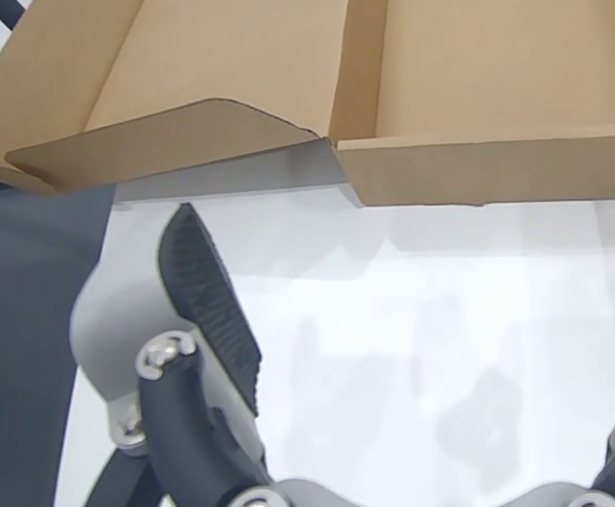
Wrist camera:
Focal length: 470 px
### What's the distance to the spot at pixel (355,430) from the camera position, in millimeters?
Around 250 mm.

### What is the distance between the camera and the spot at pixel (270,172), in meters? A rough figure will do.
Estimated at 0.33 m.

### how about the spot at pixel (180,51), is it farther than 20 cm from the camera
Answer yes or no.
yes

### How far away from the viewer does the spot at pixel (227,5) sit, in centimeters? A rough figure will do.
It's roughly 35 cm from the lens.

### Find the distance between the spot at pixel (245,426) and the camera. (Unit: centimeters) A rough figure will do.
Maybe 10 cm.

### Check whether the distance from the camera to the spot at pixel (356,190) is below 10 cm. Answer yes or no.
no

